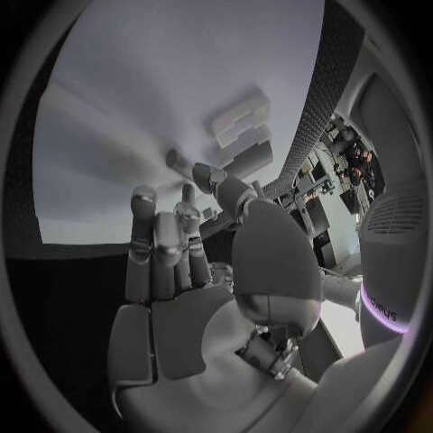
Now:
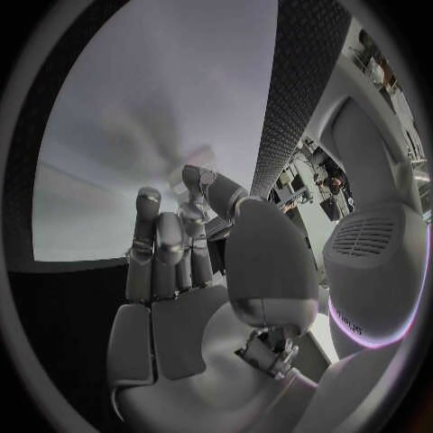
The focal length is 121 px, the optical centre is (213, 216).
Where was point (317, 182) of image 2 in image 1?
[338, 172]
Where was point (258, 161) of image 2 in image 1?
[293, 140]
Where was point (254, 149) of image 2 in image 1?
[294, 125]
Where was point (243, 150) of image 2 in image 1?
[285, 124]
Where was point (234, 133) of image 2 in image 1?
[282, 104]
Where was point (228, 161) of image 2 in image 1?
[272, 133]
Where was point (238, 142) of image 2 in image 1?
[283, 115]
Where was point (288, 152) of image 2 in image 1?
[318, 133]
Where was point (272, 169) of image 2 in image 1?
[303, 150]
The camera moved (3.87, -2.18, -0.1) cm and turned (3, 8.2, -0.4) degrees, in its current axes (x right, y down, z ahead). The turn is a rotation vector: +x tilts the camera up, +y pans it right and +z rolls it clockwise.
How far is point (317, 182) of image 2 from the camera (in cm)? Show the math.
In image 1: (338, 172)
Lens distortion: too large to triangulate
Depth by eye ≈ 187.4 cm
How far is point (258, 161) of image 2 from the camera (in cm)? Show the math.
In image 1: (293, 140)
Lens distortion: too large to triangulate
Depth by eye ≈ 20.0 cm
